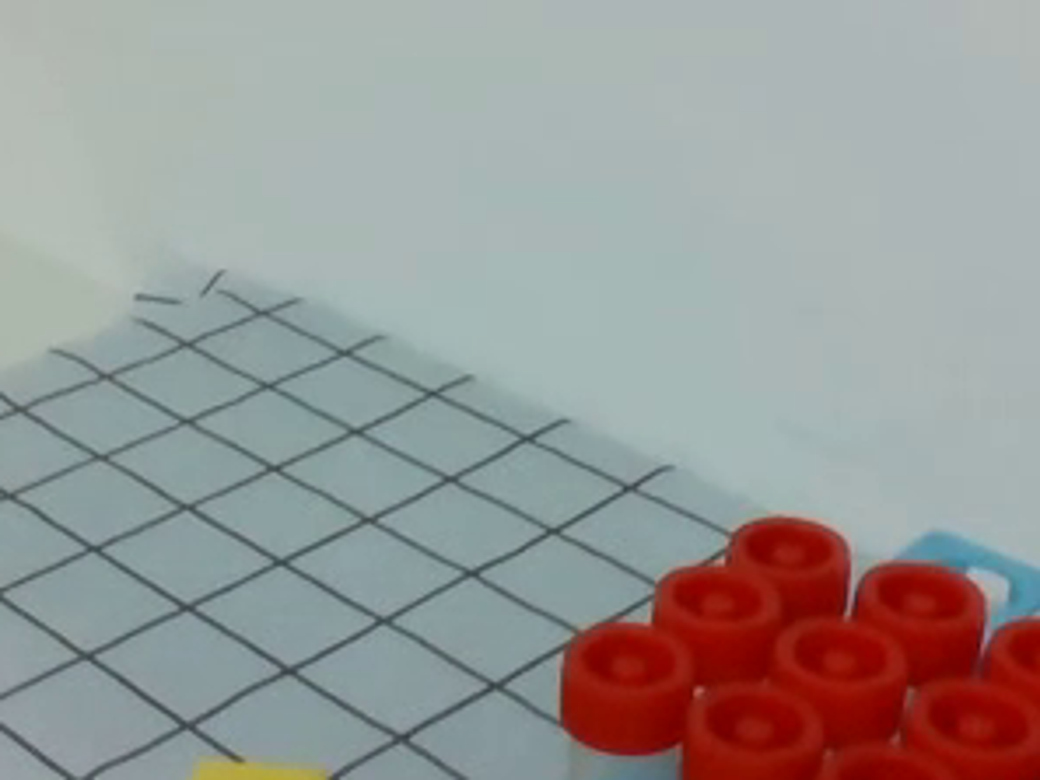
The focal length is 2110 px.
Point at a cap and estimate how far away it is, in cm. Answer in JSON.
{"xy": [751, 736], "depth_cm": 42.6}
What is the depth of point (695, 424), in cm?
69.9
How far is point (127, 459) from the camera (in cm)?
71.0
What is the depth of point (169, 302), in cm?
80.9
